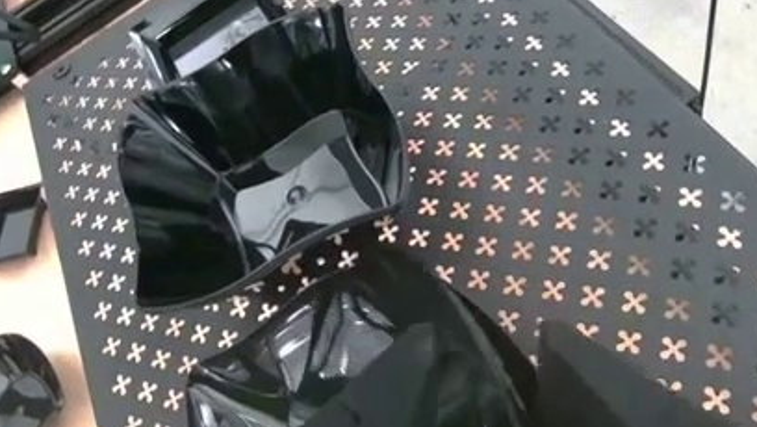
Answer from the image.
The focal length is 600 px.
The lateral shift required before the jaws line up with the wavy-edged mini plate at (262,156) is 0.074m left.
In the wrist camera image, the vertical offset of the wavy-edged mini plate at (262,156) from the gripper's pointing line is 0.007m up.
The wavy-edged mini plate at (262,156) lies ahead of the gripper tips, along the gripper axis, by 0.124m.
